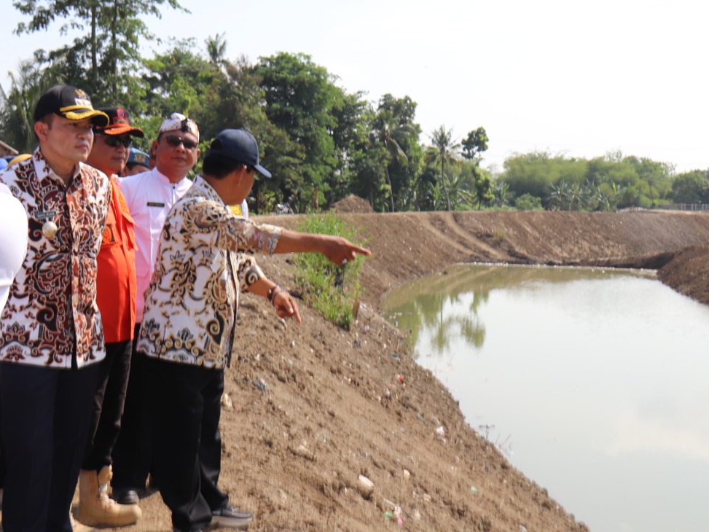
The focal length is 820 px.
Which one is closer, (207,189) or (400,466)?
(207,189)

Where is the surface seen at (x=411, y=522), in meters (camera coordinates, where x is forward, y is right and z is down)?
(4.79, 0.34, 1.52)

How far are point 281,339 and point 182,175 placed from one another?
4159 mm

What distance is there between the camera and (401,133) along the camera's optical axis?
4383 centimetres

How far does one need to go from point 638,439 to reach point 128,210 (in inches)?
279

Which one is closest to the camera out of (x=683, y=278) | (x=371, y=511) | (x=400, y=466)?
(x=371, y=511)

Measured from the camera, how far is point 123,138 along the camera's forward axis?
3566mm

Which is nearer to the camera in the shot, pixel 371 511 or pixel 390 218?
pixel 371 511

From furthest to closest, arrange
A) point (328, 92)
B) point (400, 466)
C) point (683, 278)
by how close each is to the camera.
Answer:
1. point (328, 92)
2. point (683, 278)
3. point (400, 466)

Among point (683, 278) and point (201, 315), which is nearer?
point (201, 315)

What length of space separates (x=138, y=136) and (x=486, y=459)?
493cm

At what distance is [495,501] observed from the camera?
602 centimetres

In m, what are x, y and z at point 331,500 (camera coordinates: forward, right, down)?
(4.37, -0.12, 1.27)

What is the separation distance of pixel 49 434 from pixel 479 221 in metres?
36.9

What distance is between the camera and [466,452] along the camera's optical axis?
24.7 feet

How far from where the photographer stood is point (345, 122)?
40513 mm

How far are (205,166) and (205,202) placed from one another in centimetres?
21

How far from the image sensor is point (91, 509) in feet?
11.3

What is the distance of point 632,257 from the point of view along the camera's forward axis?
35.9m

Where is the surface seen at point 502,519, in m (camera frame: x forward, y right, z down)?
(5.66, 1.04, 1.78)

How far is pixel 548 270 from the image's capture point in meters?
33.2

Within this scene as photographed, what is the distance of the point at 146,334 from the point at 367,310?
38.7 ft

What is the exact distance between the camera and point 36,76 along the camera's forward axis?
22.9 m
